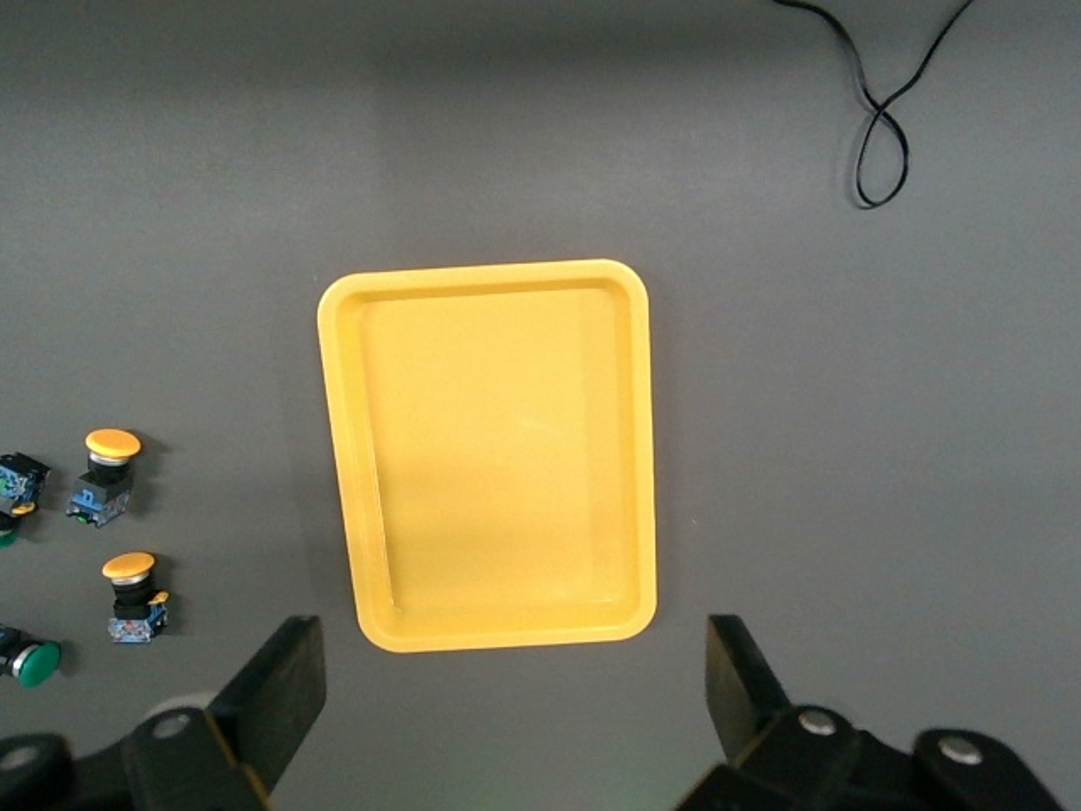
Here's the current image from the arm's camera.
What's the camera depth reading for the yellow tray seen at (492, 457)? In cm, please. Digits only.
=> 57.8
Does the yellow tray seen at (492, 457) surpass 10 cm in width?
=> yes
